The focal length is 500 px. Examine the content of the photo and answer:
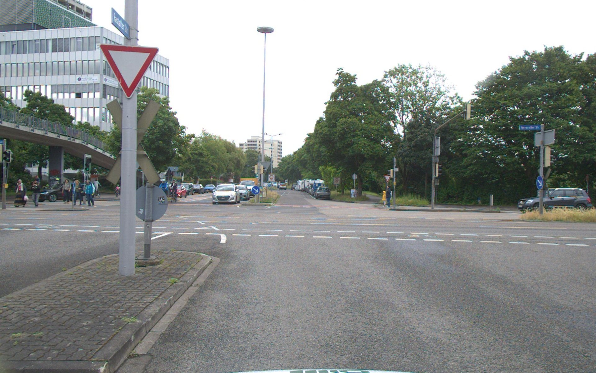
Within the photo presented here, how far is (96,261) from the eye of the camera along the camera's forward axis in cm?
907

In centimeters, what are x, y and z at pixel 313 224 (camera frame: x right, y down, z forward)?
(38, 137, 1749)

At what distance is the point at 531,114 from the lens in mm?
47330

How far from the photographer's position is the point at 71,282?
6.89 metres

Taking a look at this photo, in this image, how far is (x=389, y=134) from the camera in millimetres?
55905

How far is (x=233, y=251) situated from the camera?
10.2 m

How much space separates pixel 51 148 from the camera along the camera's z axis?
47.5 meters

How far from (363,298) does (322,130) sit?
170ft

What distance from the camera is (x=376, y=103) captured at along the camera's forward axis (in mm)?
57200

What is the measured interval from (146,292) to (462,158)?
158 ft

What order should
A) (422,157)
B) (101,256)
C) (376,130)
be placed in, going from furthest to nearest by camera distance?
(376,130) > (422,157) > (101,256)

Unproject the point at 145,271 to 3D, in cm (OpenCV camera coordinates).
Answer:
(-243, 129, 775)

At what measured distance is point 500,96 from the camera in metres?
44.7

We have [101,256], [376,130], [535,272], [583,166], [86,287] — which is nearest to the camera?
[86,287]

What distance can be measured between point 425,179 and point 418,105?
8270mm

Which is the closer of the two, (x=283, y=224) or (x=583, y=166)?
(x=283, y=224)

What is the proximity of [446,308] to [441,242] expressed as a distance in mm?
6099

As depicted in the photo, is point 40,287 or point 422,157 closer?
point 40,287

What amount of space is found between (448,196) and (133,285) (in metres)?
49.8

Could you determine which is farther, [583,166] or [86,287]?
[583,166]

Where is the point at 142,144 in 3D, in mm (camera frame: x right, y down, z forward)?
(-12934, -2980, 40363)

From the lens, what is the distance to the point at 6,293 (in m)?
6.49

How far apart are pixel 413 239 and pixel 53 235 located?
9.23m
